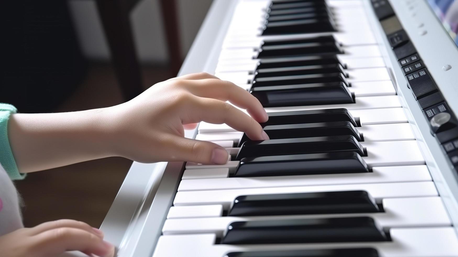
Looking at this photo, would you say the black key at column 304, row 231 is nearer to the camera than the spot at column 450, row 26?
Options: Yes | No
Yes
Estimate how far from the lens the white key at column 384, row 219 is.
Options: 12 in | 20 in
12 in
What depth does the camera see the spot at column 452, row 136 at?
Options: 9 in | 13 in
13 in
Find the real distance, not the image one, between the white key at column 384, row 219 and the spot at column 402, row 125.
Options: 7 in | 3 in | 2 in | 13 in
3 in
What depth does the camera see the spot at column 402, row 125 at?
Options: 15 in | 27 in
15 in
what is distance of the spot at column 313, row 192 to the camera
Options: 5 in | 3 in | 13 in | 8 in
13 in
